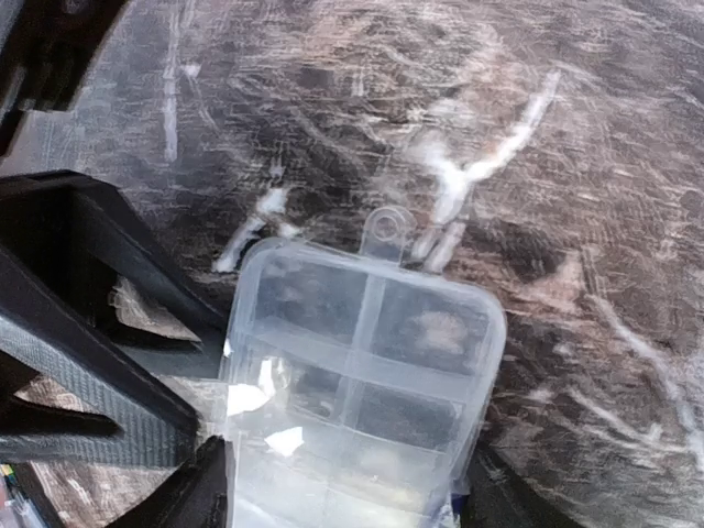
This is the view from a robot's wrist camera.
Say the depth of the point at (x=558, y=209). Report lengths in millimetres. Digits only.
89

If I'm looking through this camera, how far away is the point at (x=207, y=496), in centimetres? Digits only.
7.5

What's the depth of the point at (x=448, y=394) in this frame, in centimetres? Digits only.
9.5

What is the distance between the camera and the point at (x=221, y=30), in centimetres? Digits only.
13.6

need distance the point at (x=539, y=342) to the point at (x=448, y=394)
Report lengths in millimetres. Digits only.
28

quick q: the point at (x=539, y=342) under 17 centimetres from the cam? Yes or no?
Yes

